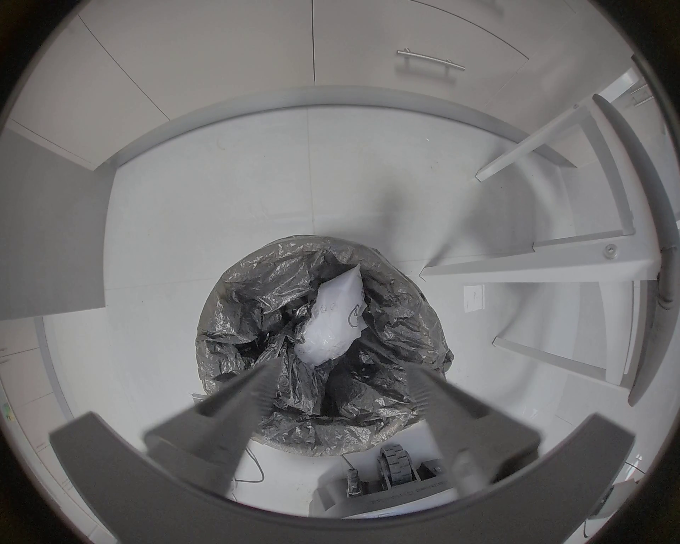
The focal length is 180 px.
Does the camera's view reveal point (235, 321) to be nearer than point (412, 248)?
Yes

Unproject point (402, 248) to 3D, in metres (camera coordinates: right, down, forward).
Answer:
(0.147, -0.056, 0.417)

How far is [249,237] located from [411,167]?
44.4cm

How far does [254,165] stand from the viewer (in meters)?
0.394

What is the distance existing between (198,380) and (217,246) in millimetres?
366

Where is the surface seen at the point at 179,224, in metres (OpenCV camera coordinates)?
(-0.426, -0.126, 0.375)

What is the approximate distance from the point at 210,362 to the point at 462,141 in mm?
782

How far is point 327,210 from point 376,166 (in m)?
0.175

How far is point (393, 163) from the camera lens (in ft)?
1.377

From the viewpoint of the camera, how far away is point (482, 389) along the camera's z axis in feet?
1.427

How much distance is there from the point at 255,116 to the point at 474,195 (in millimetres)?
674

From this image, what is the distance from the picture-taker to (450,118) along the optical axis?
1.438ft

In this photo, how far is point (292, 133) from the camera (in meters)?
0.402

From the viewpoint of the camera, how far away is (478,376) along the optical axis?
43.3 centimetres

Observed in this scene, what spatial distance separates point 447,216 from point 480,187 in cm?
17.9

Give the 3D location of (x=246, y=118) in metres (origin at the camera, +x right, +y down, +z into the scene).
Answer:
(-0.272, -0.445, 0.392)

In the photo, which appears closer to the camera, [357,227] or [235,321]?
[235,321]

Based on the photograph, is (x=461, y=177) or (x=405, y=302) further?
(x=461, y=177)

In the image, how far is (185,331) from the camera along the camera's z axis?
36.9 centimetres

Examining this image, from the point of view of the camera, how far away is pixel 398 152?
0.421 meters

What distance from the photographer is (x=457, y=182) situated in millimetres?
432
